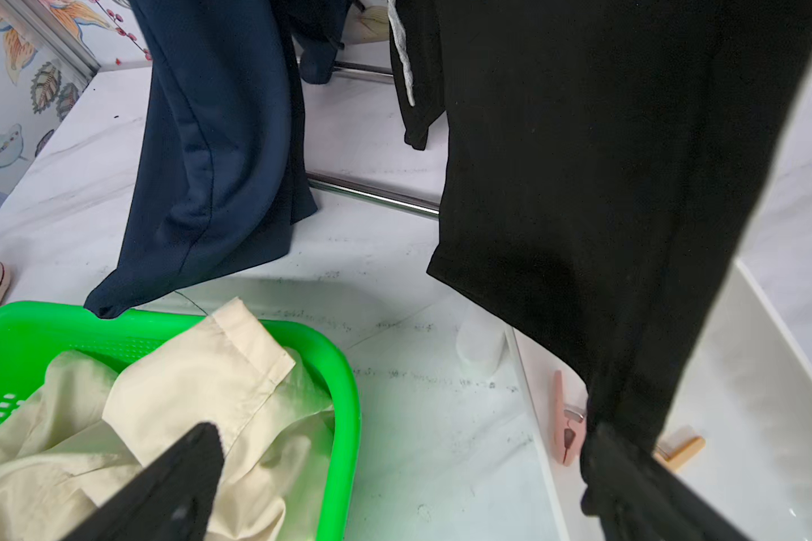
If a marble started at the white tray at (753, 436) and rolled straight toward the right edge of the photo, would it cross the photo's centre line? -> no
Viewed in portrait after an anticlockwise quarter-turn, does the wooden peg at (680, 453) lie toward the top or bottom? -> top
